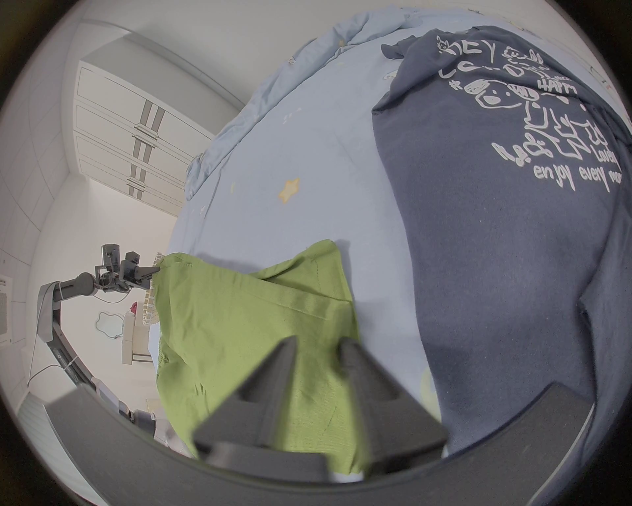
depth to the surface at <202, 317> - 15.9 cm
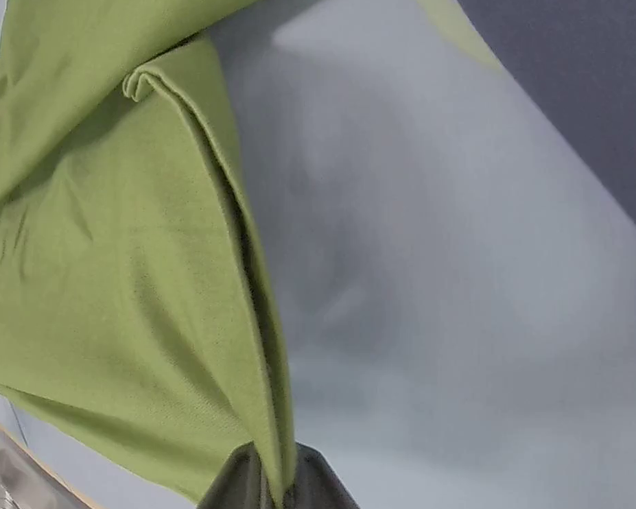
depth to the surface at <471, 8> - 8.3 cm
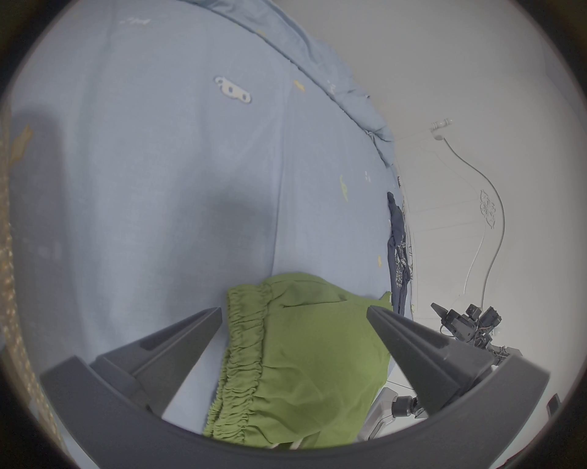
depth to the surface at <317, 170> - 22.9 cm
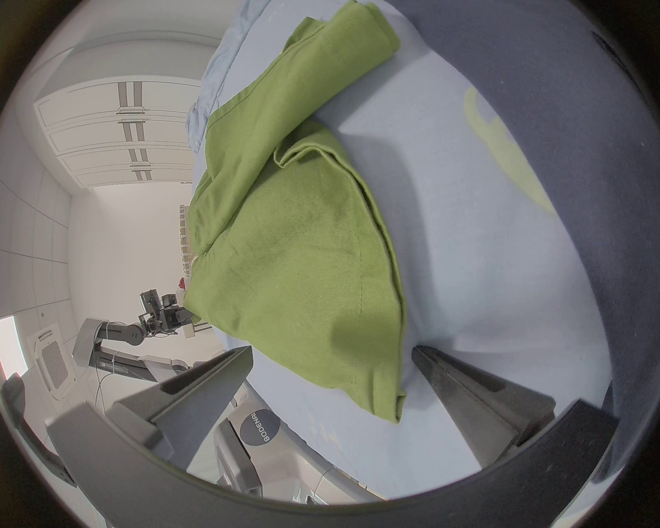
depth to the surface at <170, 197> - 206.4 cm
